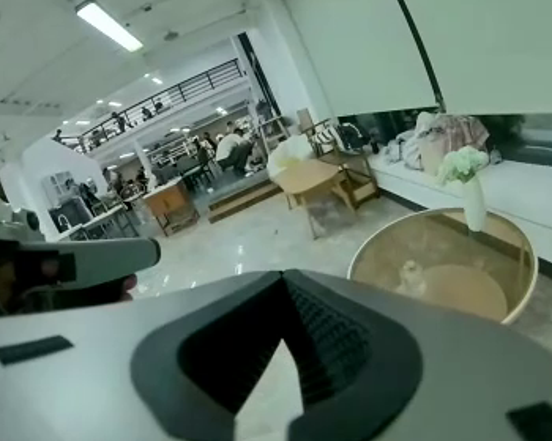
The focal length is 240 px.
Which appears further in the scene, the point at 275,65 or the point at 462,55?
the point at 275,65

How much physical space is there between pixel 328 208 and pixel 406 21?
1852 mm

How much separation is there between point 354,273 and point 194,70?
4.814m

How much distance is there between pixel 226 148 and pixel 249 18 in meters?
2.401

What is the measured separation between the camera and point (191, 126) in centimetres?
441.4

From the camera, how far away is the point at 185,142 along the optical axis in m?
4.492

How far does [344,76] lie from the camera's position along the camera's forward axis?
78.42 inches

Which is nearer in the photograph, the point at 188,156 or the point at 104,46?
the point at 104,46

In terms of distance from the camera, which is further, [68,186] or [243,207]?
[68,186]

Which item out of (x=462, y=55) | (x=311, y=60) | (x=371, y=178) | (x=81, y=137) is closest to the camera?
(x=462, y=55)

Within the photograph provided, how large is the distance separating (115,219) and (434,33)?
16.857 feet

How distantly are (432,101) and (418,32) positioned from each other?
430 mm

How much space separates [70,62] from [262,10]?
2775 millimetres

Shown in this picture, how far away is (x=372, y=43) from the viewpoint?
1.318 meters

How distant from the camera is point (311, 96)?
2.717m

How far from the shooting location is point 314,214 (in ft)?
8.261

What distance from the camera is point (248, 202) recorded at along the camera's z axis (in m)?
3.713

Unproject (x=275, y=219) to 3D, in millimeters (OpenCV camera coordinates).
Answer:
(-10, -7, 2856)

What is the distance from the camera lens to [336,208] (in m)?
2.416

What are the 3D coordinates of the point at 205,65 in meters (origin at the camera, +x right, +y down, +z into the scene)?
(-1.456, -3.014, 3.962)

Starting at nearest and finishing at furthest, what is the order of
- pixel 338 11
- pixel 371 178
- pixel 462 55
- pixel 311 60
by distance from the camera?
pixel 462 55
pixel 338 11
pixel 371 178
pixel 311 60

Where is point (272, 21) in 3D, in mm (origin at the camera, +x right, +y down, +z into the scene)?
(-73, -2535, 2364)

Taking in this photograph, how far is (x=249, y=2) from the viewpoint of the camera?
2553mm
